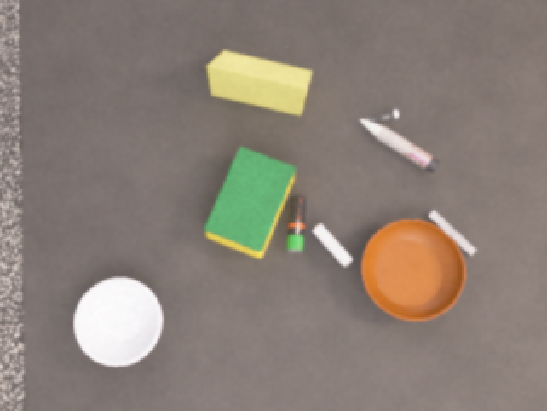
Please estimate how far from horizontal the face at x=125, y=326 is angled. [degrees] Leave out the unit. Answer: 0
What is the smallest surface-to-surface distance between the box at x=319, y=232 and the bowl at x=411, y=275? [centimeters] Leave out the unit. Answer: 1
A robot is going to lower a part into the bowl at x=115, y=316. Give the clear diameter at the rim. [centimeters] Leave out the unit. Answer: 9
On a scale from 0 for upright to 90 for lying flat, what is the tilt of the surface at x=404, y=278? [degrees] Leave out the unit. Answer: 90
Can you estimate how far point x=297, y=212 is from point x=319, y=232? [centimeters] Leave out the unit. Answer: 4
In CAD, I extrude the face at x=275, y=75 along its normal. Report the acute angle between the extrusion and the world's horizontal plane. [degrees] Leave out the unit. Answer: 44
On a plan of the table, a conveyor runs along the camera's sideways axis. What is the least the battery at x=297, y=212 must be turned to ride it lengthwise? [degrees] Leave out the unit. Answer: 85
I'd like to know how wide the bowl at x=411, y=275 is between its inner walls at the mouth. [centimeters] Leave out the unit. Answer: 11
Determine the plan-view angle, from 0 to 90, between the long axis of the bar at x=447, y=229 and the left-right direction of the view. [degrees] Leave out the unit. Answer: 46
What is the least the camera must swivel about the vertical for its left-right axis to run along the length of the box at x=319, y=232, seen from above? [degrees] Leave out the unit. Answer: 49
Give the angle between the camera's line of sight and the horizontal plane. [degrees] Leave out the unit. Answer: 73
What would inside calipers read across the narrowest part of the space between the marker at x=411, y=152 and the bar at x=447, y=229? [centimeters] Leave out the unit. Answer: 5
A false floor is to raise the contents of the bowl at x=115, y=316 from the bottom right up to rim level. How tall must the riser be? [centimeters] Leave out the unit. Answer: 3
